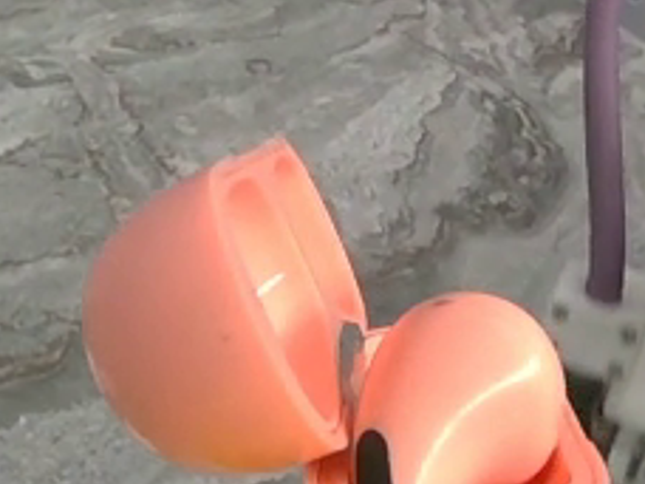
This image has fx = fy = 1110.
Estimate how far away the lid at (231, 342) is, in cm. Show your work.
True size ~ 2.2 cm
Endpoints: (168, 190), (285, 469)
Size in pixels = sqrt((285 - 168)**2 + (469 - 190)**2) = 303 px
Distance from the camera = focal length * true size / size in pixels = 1110 * 2.2 / 303 = 8.1 cm
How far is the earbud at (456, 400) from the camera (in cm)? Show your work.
True size ~ 1.6 cm
Endpoints: (357, 400), (564, 400)
Size in pixels = 564 - 357 = 207 px
Distance from the camera = focal length * true size / size in pixels = 1110 * 1.6 / 207 = 8.6 cm
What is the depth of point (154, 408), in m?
0.080
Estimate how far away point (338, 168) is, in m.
0.501
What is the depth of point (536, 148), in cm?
56.2
